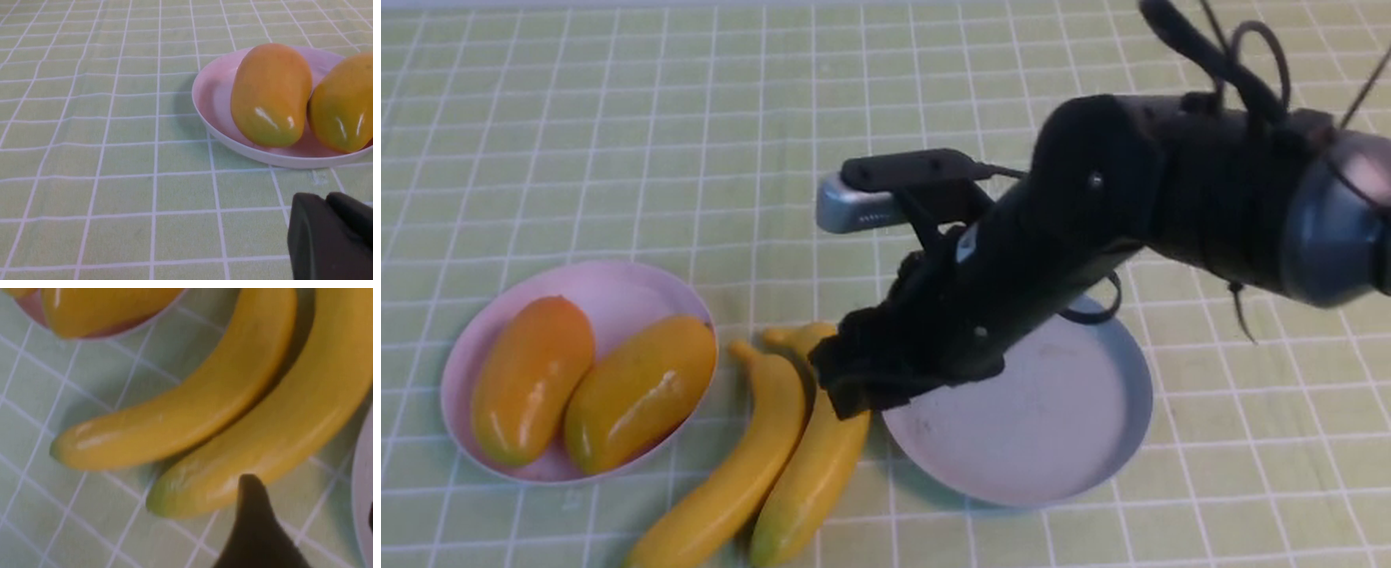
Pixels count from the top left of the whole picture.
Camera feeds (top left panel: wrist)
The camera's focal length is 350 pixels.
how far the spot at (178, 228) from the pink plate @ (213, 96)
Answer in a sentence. I get 6.4 in.
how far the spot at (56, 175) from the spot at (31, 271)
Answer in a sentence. I get 3.3 in.
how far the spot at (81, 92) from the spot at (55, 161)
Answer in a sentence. I get 4.2 in.
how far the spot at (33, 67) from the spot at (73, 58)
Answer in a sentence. I get 1.9 in.
